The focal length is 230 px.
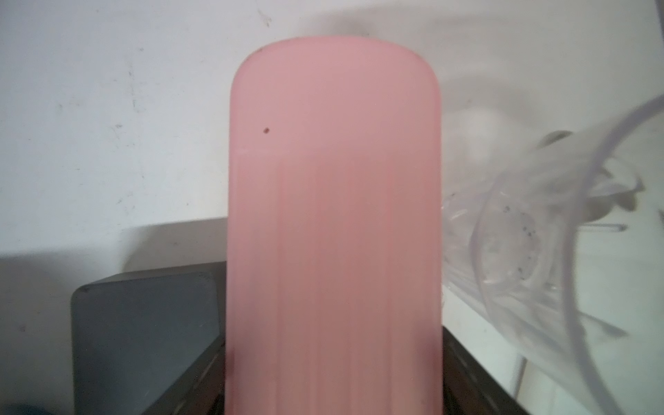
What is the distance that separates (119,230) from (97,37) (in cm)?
11.0

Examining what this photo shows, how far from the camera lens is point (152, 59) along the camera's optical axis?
0.461 ft

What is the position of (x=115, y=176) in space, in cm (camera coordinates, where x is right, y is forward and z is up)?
(-12.6, 13.5, 1.6)

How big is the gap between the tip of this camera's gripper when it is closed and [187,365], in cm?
7.2

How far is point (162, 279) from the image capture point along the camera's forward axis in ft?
0.363

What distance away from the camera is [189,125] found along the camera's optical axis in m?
0.138

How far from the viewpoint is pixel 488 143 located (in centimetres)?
14.3

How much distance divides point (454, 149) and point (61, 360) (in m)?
0.253

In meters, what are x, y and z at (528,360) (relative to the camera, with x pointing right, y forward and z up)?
(0.114, 0.135, -0.084)

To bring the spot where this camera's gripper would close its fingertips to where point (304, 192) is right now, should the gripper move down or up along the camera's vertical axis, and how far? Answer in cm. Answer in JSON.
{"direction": "up", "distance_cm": 5.5}

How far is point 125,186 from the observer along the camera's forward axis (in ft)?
0.442

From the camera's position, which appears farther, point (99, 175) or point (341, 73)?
point (99, 175)

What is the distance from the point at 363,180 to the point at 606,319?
17.9 cm

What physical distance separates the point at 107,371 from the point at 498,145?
235mm

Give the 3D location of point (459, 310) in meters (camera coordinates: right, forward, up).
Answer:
(0.075, 0.137, -0.057)

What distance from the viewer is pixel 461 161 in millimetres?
142

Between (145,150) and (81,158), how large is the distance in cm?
3.7

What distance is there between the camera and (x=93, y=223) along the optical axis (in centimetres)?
13.3

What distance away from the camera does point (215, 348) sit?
0.085 meters

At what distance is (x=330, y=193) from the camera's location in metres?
0.077

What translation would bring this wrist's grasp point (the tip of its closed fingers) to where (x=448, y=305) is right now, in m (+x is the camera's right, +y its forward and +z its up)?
(0.067, 0.041, -0.004)

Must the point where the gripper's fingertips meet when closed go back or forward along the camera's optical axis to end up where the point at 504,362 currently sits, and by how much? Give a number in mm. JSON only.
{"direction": "forward", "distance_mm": 40}

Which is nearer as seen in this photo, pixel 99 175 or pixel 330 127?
pixel 330 127

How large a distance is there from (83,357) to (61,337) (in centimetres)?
4.5

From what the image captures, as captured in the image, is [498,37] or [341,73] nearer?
[341,73]
